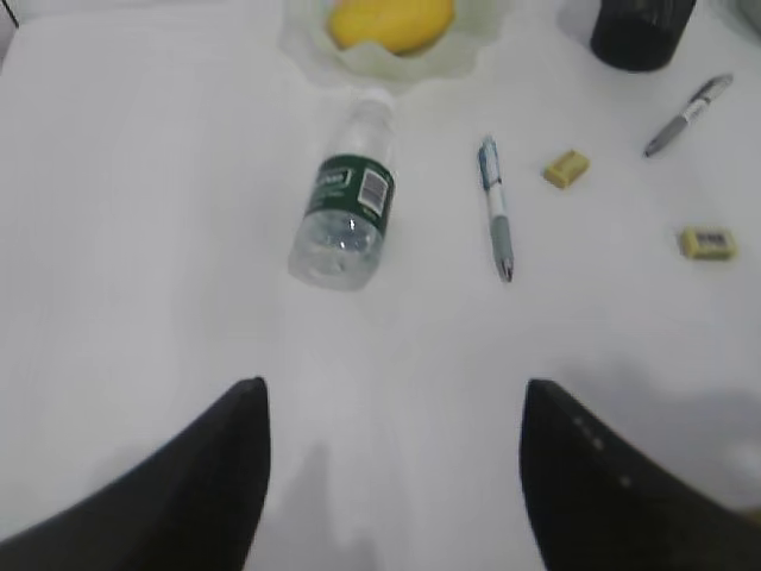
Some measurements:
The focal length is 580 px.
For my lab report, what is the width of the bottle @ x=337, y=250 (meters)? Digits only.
0.054
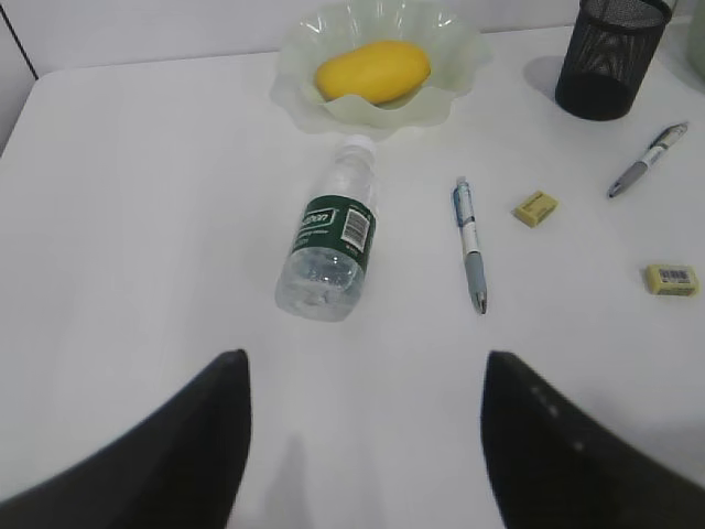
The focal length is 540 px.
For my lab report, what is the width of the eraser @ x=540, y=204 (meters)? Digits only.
0.023
